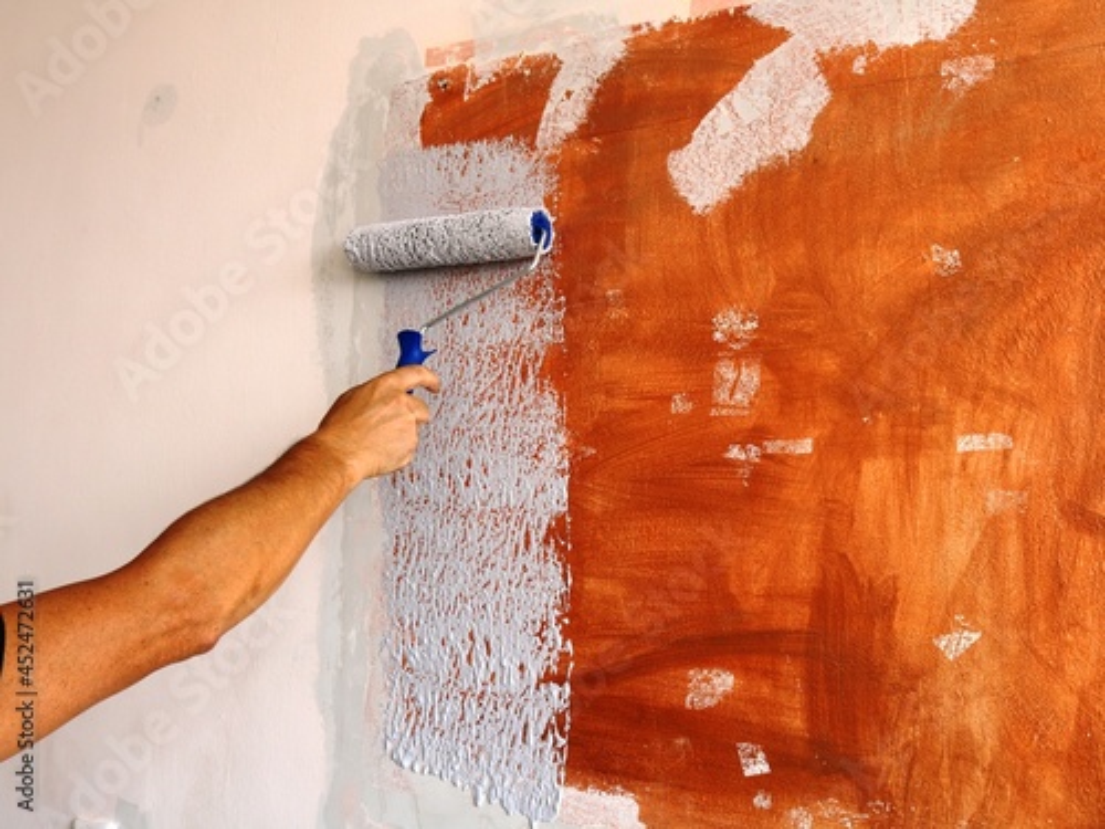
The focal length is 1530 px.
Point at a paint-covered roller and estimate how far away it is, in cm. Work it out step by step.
Pixel: (451, 253)
Opposite edges: (356, 268), (551, 228)
Span in pixels = √((551 - 356)² + (268 - 228)²) = 199 px
Physical span ≈ 24.0 cm
Depth = focal length · physical span / span in pixels = 1530 · 24.0 / 199 = 184.5 cm
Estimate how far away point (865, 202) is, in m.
1.68
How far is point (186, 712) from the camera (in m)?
2.03
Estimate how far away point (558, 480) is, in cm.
182.3
